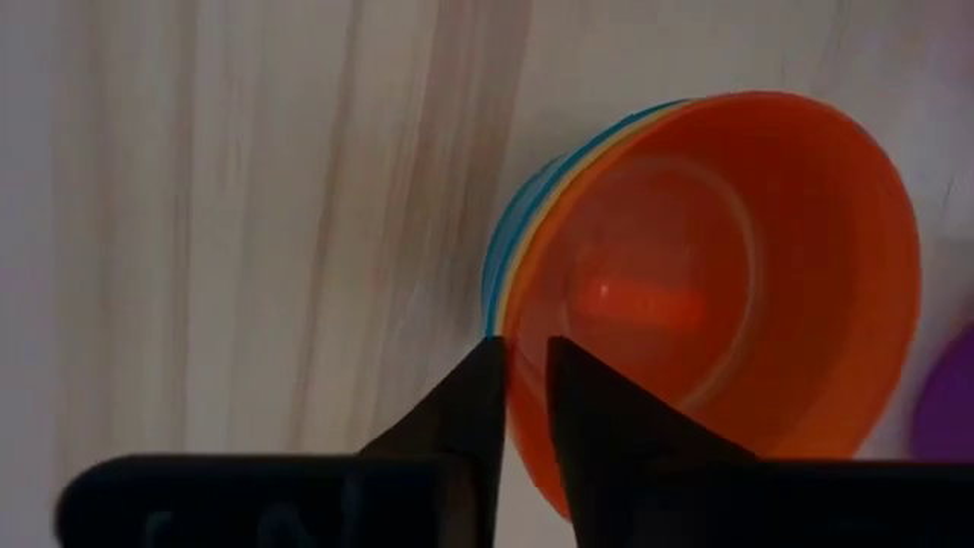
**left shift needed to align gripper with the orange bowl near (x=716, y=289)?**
No.

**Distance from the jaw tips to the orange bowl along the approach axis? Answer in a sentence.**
The fingertips would draw even with the orange bowl after a forward move of 49 mm.

